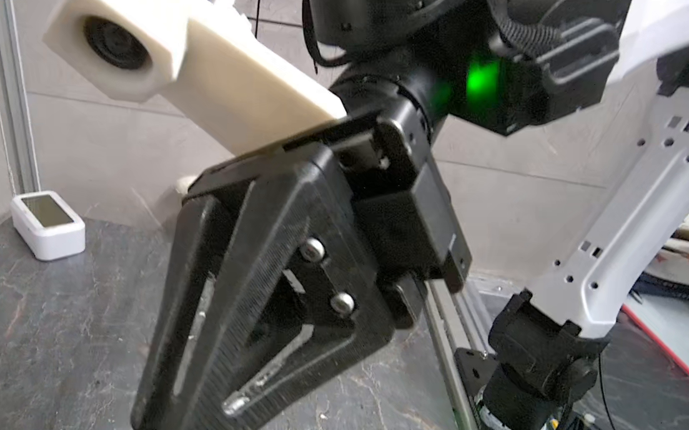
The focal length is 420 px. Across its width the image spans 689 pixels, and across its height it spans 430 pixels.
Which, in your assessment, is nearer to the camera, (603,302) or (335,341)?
(335,341)

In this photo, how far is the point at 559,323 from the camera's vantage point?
433 millimetres

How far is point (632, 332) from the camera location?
75.1 centimetres

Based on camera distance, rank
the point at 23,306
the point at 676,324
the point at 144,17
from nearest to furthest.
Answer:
the point at 144,17 → the point at 23,306 → the point at 676,324

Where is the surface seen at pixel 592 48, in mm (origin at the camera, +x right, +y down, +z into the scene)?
(107, -68, 229)

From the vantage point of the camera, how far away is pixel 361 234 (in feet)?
0.468

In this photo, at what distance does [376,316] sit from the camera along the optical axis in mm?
145

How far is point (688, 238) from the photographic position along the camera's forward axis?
87.4 cm

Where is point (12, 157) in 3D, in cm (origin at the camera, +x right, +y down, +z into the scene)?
(-58.6, -10.1, 64.2)

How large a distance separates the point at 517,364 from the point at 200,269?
0.401 metres

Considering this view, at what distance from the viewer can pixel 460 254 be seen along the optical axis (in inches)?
5.99

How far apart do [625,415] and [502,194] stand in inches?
12.86

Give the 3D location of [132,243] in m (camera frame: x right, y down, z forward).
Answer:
(-0.352, 0.042, 0.639)

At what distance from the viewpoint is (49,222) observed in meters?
0.554

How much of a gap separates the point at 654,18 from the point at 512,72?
0.113 m

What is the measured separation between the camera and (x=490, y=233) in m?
0.789

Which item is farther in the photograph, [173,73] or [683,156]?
[683,156]

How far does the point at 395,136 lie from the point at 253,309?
0.203 feet

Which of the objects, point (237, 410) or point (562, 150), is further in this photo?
point (562, 150)

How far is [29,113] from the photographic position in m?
0.646

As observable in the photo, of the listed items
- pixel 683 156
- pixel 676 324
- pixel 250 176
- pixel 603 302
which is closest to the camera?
pixel 250 176

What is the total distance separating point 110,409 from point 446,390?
0.395m

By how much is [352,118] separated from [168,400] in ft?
0.322
